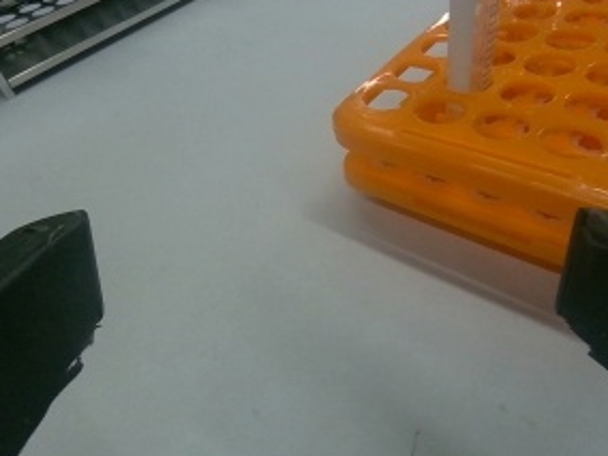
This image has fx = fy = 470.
1. What's the range from the camera to point (373, 339)? Answer in a sentence.
It's roughly 0.165 m from the lens.
2. Camera distance of point (484, 354)? Answer in a sentence.
The camera is 0.155 m from point (484, 354).
3. which one is more distant point (598, 46) or point (180, 407)
Answer in a sentence.
I think point (598, 46).
4. Please tell me whether point (161, 5) or point (20, 341) is farther from the camera. Tell me briefly.
Point (161, 5).
5. Give me the depth of point (407, 313). Answer in a sentence.
The depth is 0.170 m.
